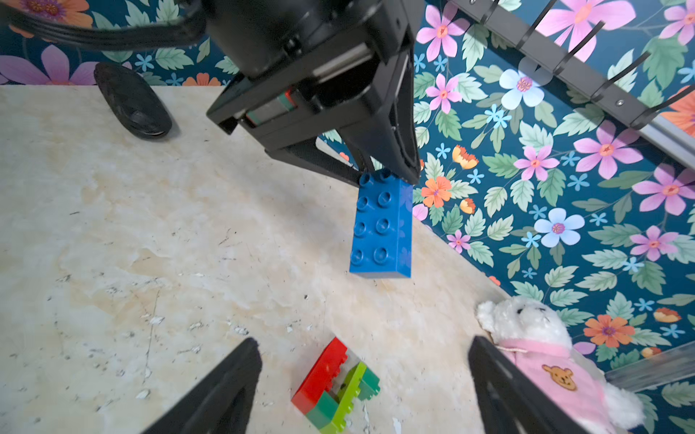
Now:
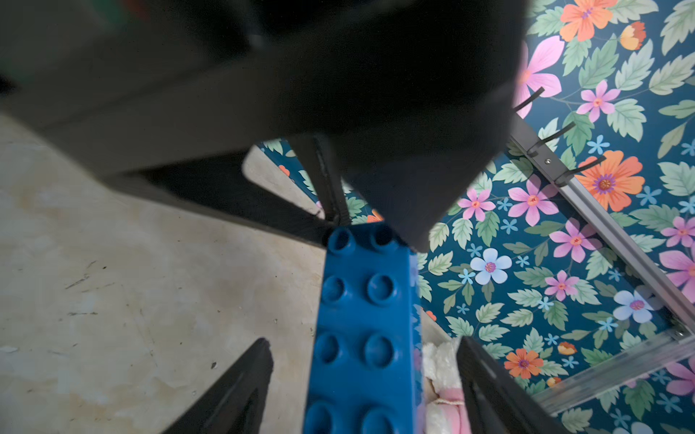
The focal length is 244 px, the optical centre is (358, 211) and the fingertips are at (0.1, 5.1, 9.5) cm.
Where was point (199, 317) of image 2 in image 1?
[293, 265]
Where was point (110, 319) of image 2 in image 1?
[243, 263]
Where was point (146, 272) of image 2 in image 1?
[258, 235]
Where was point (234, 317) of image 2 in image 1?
[316, 267]
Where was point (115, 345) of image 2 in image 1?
[248, 278]
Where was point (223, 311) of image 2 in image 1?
[308, 262]
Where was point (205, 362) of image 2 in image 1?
[300, 294]
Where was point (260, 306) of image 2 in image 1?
[334, 261]
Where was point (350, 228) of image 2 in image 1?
[368, 170]
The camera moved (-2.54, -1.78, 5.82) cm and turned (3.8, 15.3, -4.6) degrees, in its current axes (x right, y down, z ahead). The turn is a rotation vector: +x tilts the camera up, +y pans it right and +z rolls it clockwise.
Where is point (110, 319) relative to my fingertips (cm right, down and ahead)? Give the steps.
Same point in image 1: (243, 263)
Lens distortion: small
With the camera's turn undone = (243, 263) rotated by (-3.8, -15.3, 4.6) degrees = (140, 278)
Disparity in y = 278 - 319 = -41 px
Pixels from centre = 278 - 211 = 67 px
Depth = (focal length · move down - pixels from centre · move ahead) / disparity = (244 · (-1.78) - 67 · 5.82) / (-41) = (-434.32 - 389.94) / (-41) = -824.26 / (-41) = 20.1 cm
Right of the camera ≈ -20.5 cm
Down from the camera ≈ 8.4 cm
From the fingertips = (right, down, depth) - fingertips = (-20.5, 8.4, 20.1) - (0.1, 5.1, 9.5) = (-20.6, 3.3, 10.6) cm
If I closed now, would that point be between the fingertips? no
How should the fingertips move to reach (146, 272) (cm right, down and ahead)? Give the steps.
Same point in image 1: (258, 235)
Lens distortion: small, but non-square pixels can throw off triangulation
Estimated depth ≈ 24.5 cm
Right of the camera ≈ -21.5 cm
Down from the camera ≈ 5.7 cm
From the fingertips = (right, down, depth) - fingertips = (-21.5, 5.7, 24.5) - (0.1, 5.1, 9.5) = (-21.6, 0.6, 15.0) cm
If I closed now, would that point be between the fingertips? no
